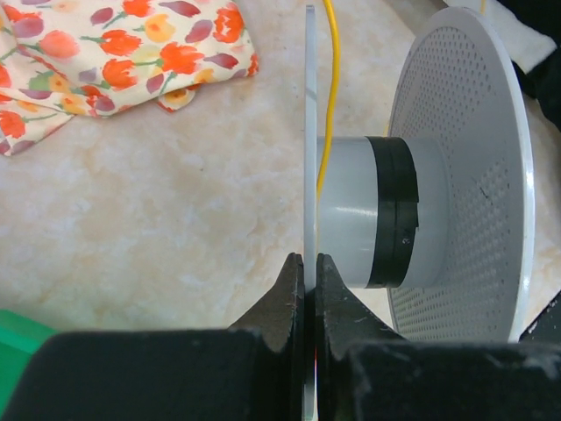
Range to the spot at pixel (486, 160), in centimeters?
Approximately 12.5cm.

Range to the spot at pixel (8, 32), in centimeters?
Approximately 42.2cm.

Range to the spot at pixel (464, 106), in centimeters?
Approximately 14.1cm.

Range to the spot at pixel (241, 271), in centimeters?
Approximately 43.1cm.

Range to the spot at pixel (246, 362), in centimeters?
Approximately 3.2cm.

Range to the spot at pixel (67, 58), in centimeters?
Approximately 38.4cm.

